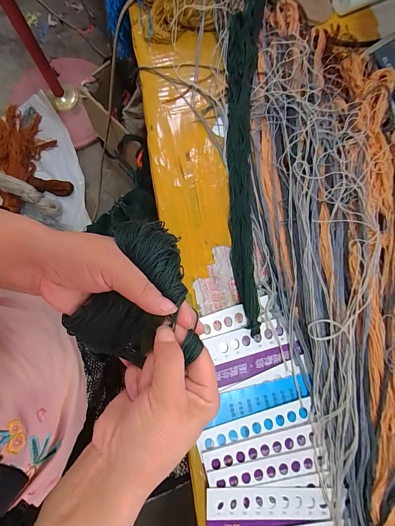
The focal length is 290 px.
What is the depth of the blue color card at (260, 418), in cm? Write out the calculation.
Opposite edges: (200, 436), (309, 404)
True size ≈ 12.3 cm
Apparent size = √((309 − 200)² + (436 − 404)²) = 114 px
Depth = focal length × true size ÷ apparent size = 290 × 12.3 ÷ 114 = 31.3 cm
